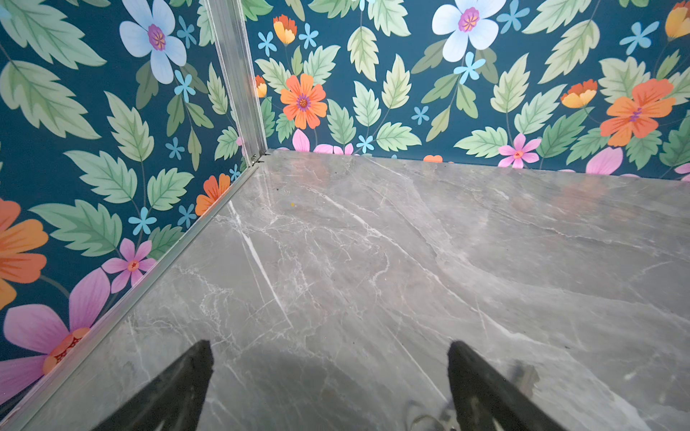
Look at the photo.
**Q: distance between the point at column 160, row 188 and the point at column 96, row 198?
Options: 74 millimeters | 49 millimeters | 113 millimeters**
74 millimeters

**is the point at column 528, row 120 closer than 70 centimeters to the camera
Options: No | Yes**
Yes

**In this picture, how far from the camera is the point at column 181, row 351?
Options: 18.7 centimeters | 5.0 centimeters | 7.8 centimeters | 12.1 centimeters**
18.7 centimeters

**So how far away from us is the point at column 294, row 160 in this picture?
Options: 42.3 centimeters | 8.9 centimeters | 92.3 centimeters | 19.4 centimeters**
42.3 centimeters

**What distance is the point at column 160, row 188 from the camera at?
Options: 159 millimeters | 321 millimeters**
321 millimeters

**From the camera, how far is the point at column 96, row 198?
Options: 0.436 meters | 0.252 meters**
0.252 meters

